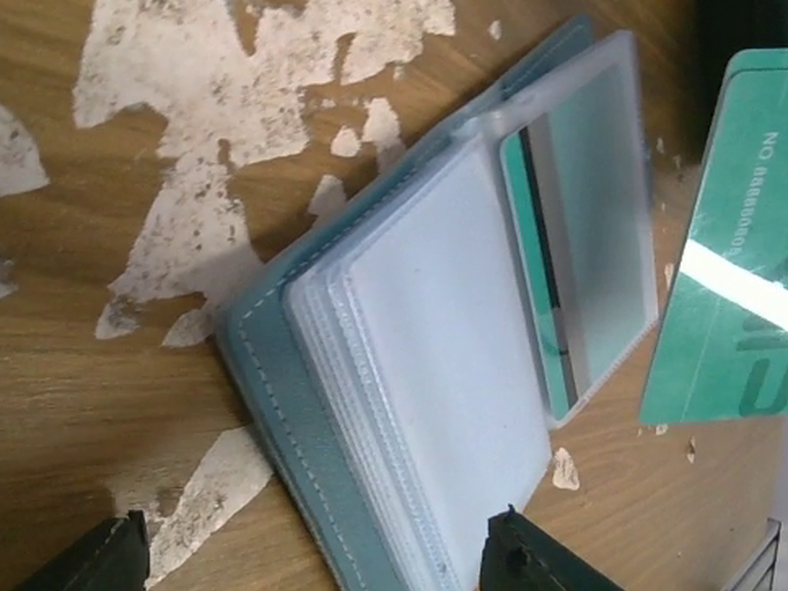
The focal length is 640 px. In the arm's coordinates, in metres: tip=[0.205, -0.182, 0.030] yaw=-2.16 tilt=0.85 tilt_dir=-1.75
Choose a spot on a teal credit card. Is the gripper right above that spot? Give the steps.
Teal credit card: pixel (743, 349)
Where the gripper would land: (217, 512)
Offset right in the image ≈ 0.120 m
Offset up in the image ≈ 0.019 m
Image right, in the arm's axes = (cos(yaw), sin(yaw)) = (cos(-2.16), sin(-2.16)) = (-0.556, -0.831)
Image up, in the arm's axes = (-sin(yaw), cos(yaw)) = (0.831, -0.556)
Move = offset right × image right + offset up × image up = 0.120 × (-0.556, -0.831) + 0.019 × (0.831, -0.556) = (-0.051, -0.110) m
New position = tip + move = (0.205, -0.182) + (-0.051, -0.110) = (0.154, -0.292) m
Length of the move = √((-0.051)² + (-0.110)²) = 0.121 m
Lined up (within 0.02 m)? 0.121 ≥ 0.02, so no
